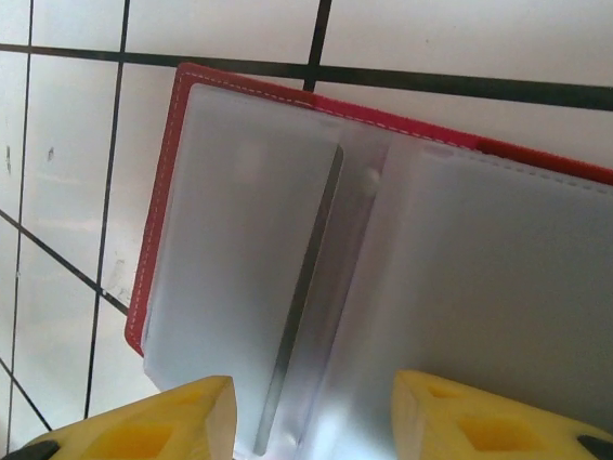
Which is the closer of the two, the spot at pixel (x=334, y=403) or the spot at pixel (x=204, y=405)?
spot at pixel (x=204, y=405)
For this image, determine the depth of the spot at pixel (x=312, y=145). Give it in centimeters. Just the number.
10.1
Camera-to-spot at pixel (x=416, y=189) range in centimeters? Just the number.
8.7
